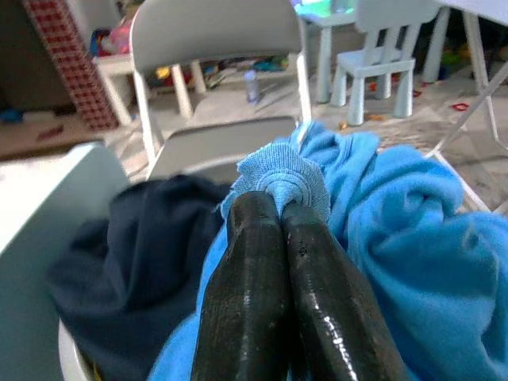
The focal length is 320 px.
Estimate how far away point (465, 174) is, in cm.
110.8
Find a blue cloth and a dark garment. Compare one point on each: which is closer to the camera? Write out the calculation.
Blue cloth: pixel (432, 262), depth ≈ 11.0 cm
Dark garment: pixel (124, 285), depth ≈ 20.4 cm
Depths: 11.0 < 20.4
Closer: blue cloth
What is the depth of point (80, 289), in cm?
24.3
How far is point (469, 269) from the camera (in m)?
0.107
